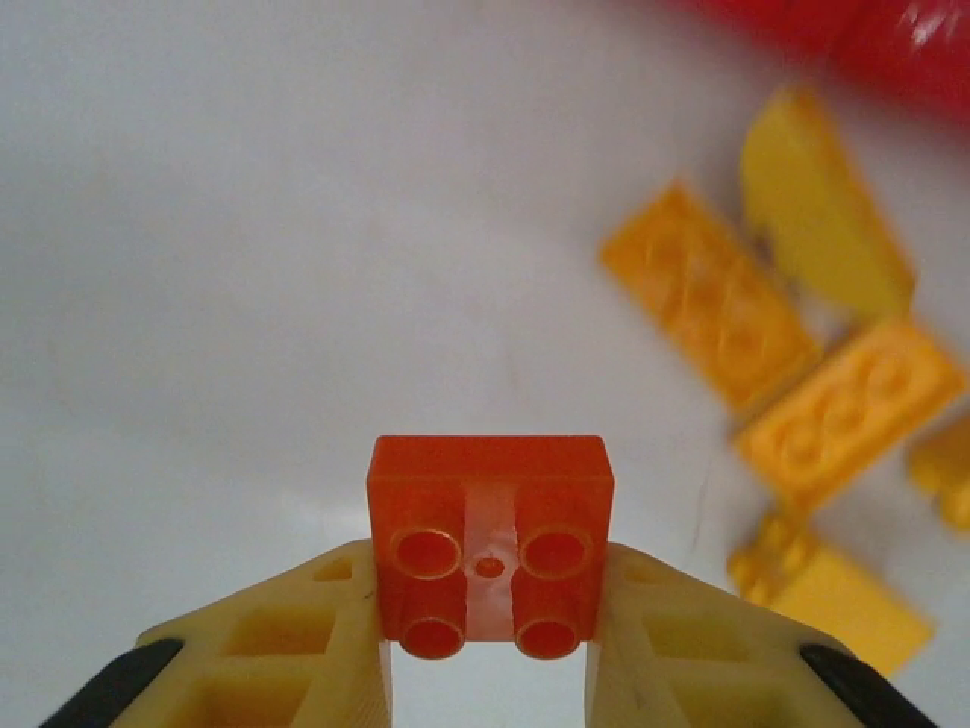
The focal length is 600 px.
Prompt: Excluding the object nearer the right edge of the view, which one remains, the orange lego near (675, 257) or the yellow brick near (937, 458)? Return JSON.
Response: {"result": "the orange lego"}

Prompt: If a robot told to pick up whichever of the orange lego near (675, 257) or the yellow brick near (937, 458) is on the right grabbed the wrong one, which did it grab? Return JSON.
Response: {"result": "the orange lego"}

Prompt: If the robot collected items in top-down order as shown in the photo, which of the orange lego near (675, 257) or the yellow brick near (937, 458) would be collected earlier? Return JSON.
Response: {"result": "the orange lego"}

